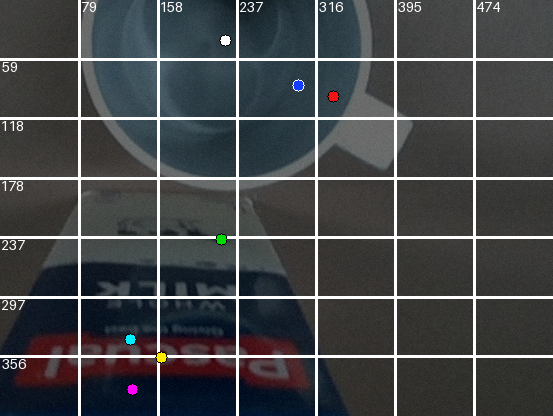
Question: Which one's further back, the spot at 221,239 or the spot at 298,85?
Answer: the spot at 298,85

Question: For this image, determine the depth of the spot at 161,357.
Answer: 14.1 cm

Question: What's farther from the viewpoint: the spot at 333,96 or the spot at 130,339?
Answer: the spot at 333,96

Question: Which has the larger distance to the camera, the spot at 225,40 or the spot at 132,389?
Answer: the spot at 225,40

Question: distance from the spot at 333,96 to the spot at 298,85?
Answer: 4.9 cm

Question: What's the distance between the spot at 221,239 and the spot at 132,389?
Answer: 8.7 cm

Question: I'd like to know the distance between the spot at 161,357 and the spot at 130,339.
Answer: 1.0 cm

